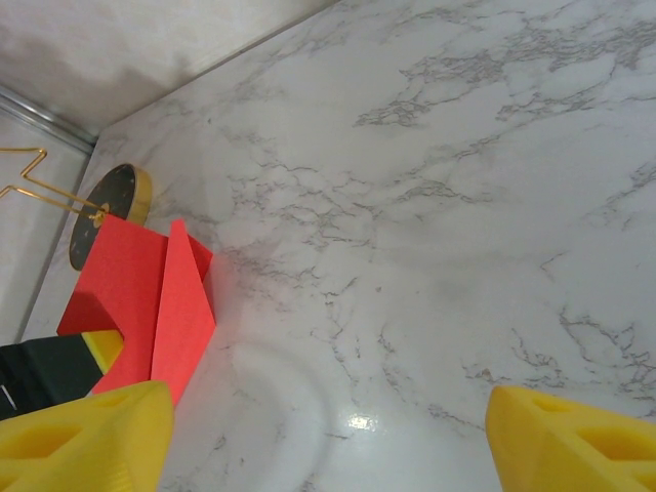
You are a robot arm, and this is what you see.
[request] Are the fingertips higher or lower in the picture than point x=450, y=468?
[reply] Higher.
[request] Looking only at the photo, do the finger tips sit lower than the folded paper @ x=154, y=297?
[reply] Yes.
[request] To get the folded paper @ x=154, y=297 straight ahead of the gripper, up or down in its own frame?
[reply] Down.
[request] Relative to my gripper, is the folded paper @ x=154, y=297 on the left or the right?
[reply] Left.
